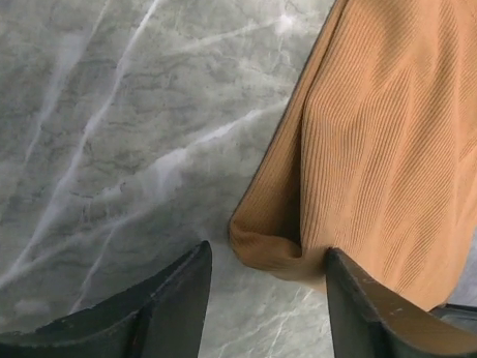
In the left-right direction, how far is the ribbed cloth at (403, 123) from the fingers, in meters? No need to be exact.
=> 0.06 m to the right
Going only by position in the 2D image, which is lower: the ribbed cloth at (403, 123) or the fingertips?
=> the fingertips
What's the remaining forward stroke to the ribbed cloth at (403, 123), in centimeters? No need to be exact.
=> approximately 6 cm
